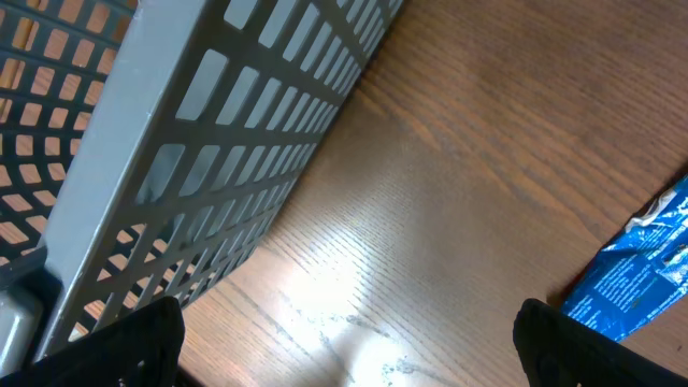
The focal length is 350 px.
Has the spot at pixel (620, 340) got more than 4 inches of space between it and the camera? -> yes
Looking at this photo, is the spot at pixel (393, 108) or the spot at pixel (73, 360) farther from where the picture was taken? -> spot at pixel (393, 108)
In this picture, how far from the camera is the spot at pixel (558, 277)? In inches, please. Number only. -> 12.2
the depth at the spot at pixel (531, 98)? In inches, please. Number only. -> 11.9
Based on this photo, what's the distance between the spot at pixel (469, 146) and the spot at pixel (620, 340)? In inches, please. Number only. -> 7.7
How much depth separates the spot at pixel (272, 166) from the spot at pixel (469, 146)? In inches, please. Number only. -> 3.3
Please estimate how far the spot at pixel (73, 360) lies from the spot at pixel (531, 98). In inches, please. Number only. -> 13.3
